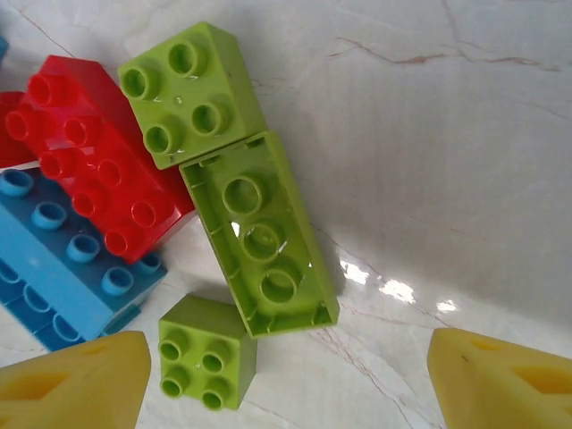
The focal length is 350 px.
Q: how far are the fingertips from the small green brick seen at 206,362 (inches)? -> 1.6 inches
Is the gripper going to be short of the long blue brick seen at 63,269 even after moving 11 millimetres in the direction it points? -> yes
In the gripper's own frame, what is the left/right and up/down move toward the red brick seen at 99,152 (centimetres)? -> left 5.9 centimetres; up 4.2 centimetres
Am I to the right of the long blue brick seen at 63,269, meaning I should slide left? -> yes
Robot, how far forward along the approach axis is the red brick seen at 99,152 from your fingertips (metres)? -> 0.040 metres
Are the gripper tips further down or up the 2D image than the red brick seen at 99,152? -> down
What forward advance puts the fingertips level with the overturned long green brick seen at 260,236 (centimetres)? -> 3.2 centimetres
